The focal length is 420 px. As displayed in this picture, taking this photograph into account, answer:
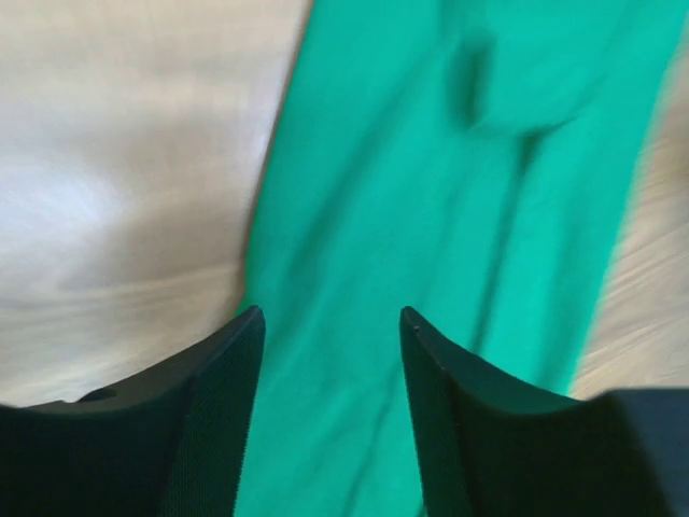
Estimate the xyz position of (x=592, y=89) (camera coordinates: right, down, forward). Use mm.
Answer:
(159, -113, 271)

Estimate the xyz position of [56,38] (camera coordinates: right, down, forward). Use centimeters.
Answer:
(-11.1, -8.6, 15.9)

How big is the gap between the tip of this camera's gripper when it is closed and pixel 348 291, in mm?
73

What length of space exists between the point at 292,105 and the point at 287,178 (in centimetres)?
3.4

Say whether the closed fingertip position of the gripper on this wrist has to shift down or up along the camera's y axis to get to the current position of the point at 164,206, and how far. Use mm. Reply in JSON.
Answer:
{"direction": "up", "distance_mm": 42}

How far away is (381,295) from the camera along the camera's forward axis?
9.14 inches

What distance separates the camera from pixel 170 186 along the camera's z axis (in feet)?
0.605

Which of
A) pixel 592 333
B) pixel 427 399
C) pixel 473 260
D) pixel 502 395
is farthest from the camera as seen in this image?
pixel 592 333

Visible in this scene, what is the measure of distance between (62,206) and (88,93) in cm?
4.6

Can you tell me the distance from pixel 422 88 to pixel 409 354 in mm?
157

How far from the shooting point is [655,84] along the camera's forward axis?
0.969 ft

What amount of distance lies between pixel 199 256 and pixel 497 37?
0.201 m

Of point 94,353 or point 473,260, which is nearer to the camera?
point 94,353

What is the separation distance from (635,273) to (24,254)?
15.77 inches

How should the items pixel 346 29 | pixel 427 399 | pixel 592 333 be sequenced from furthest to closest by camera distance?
pixel 592 333 → pixel 346 29 → pixel 427 399

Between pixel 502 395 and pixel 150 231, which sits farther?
pixel 150 231

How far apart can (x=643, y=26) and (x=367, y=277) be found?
257 millimetres

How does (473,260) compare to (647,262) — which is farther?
(647,262)

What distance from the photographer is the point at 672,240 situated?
350 mm

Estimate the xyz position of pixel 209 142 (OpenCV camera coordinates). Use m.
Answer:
(-0.062, -0.054, 0.188)

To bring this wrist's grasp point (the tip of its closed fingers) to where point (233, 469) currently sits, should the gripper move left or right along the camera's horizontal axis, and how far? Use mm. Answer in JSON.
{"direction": "left", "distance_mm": 24}

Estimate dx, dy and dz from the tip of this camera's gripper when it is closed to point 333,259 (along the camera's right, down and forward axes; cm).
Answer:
(-0.2, -1.9, 6.4)

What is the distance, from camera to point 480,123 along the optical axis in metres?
0.240

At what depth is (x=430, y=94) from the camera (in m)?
0.225

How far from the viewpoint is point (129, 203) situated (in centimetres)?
17.9

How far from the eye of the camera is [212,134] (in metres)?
0.188

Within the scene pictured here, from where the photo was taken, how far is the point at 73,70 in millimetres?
162
